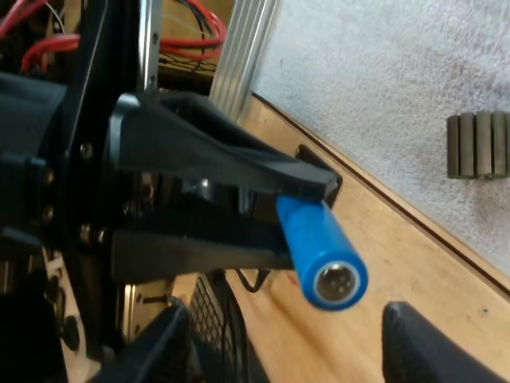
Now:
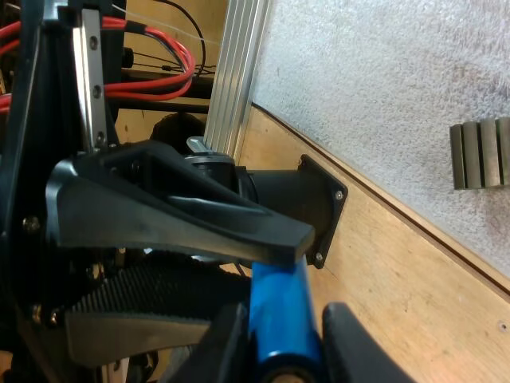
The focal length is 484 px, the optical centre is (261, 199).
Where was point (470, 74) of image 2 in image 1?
[468, 72]
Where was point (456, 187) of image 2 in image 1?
[449, 175]
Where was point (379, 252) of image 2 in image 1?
[369, 240]
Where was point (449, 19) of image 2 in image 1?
[452, 20]
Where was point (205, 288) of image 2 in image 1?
[225, 225]
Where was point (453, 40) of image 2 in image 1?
[455, 40]
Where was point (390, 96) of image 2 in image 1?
[390, 91]
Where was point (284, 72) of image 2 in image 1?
[287, 64]
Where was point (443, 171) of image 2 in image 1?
[436, 163]
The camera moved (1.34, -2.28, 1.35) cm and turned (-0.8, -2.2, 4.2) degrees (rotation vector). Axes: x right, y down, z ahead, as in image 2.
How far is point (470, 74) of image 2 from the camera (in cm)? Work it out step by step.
Same point in image 1: (468, 72)
Lens distortion: small
Without the rotation = (468, 72) rotated by (0.8, 2.2, -4.2) degrees = (481, 47)
Parallax in y = 47 − 74 = -27 px
Pixels from centre = 47 − 199 = -152 px
Depth = (focal length × move down − pixels from centre × move ahead) / parallax = (484 × (-2.28) − (-152) × 1.35) / (-27) = (-1103.52 − (-205.2)) / (-27) = -898.32 / (-27) = 33.3 cm
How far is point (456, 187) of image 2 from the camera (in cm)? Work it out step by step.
Same point in image 1: (449, 175)
Lens distortion: small
Without the rotation = (449, 175) rotated by (0.8, 2.2, -4.2) degrees = (468, 153)
Parallax in y = 153 − 187 = -34 px
Pixels from centre = 153 − 199 = -46 px
Depth = (focal length × move down − pixels from centre × move ahead) / parallax = (484 × (-2.28) − (-46) × 1.35) / (-34) = (-1103.52 − (-62.1)) / (-34) = -1041.42 / (-34) = 30.6 cm
